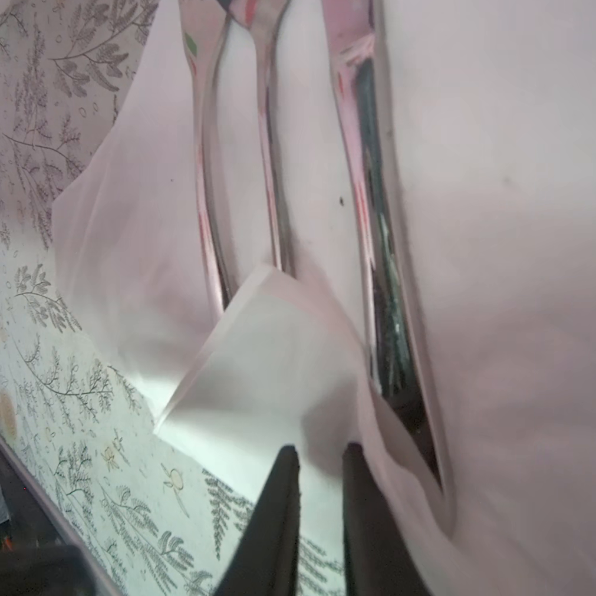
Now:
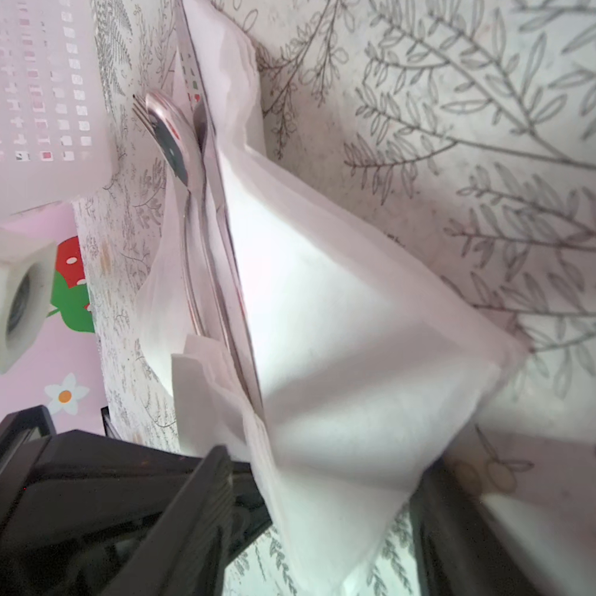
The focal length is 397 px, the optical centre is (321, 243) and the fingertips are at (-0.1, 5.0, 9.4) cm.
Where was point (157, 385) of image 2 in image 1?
[61, 337]
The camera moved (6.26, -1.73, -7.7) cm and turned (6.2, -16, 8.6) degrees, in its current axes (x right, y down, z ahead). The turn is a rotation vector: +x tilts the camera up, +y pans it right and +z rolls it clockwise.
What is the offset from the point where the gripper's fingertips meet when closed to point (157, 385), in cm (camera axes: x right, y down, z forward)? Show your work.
Match in image 1: (61, 337)
Lens distortion: small
Corrected for the turn = (61, 337) rotated by (-6.2, 16, -8.6) degrees = (209, 396)
Shift in x = 209 − 157 = 52 px
Pixels from centre = 209 − 321 = -112 px
Depth = (focal length × move right − pixels from centre × move ahead) / shift = (397 × 6.26 − (-112) × (-7.7)) / 52 = (2485.22 − 862.4) / 52 = 1622.82 / 52 = 31.2 cm
Right of the camera ≈ -13.0 cm
Down from the camera ≈ 10.6 cm
From the fingertips = (right, down, depth) − fingertips = (-13.0, 10.6, 31.2) − (-0.1, 5.0, 9.4) = (-12.9, 5.6, 21.8) cm
Between the fingers? no
